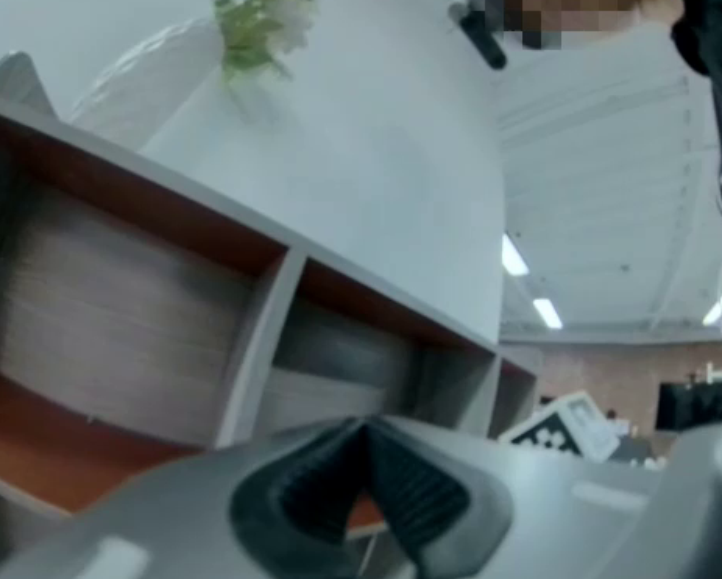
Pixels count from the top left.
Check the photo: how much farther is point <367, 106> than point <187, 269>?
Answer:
7.4 inches
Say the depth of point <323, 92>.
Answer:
13.2 inches
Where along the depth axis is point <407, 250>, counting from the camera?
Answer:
16.1 inches
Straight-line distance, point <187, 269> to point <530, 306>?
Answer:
187.8 inches
